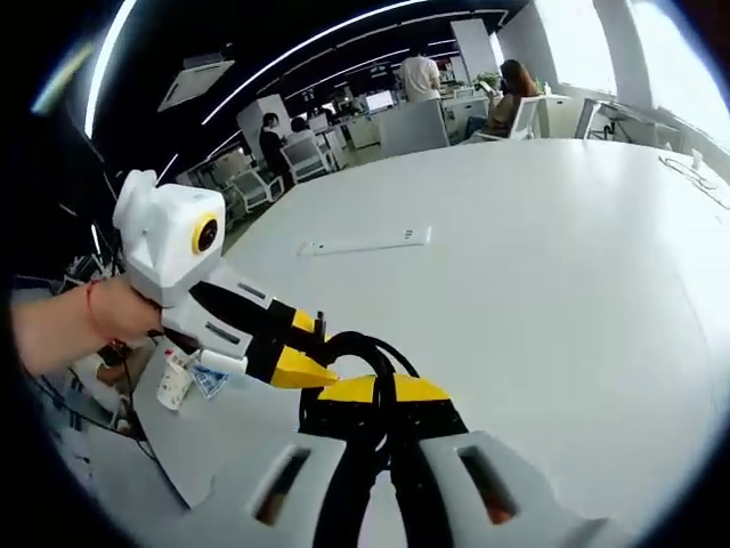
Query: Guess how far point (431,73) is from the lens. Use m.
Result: 1.838 m
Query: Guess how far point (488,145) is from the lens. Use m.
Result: 0.711 m
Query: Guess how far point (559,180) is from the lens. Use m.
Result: 0.415 m
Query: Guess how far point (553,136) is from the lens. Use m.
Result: 2.045 m
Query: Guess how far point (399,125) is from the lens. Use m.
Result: 1.381 m
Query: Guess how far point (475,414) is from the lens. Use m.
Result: 0.180 m
